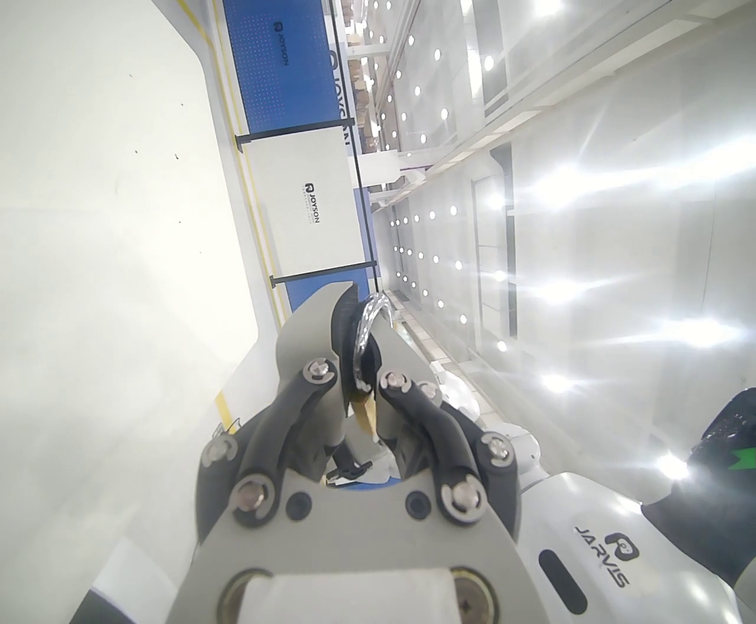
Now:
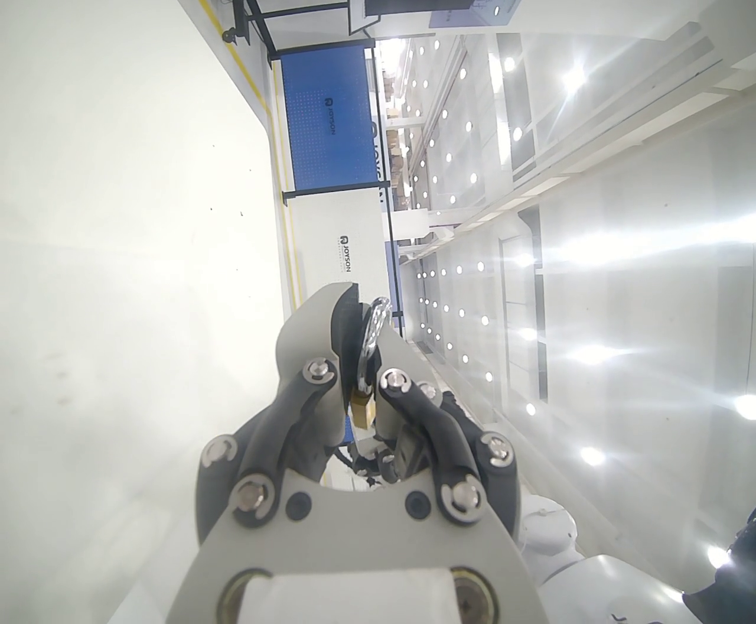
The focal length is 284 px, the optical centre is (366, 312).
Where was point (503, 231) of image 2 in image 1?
[475, 172]
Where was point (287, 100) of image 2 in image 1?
[231, 27]
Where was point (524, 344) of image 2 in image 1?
[496, 285]
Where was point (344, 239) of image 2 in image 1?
[309, 186]
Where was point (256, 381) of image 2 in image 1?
[223, 342]
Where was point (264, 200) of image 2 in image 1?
[207, 143]
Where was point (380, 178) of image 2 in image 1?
[344, 116]
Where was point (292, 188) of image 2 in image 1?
[245, 131]
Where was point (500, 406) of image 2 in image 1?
[474, 345]
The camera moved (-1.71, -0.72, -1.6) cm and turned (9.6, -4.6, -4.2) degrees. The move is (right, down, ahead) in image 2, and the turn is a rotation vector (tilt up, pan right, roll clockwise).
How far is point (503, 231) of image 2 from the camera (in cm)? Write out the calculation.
In image 1: (475, 172)
Lens distortion: small
Without the rotation = (475, 172) rotated by (-9.6, 4.6, 4.2) degrees = (502, 232)
Parallax in x = 502 - 503 = -1 px, too small to triangulate
Estimated depth ≈ 638.9 cm
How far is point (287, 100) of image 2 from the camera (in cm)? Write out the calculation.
In image 1: (231, 27)
Lens distortion: too large to triangulate
Estimated depth ≈ 291.9 cm
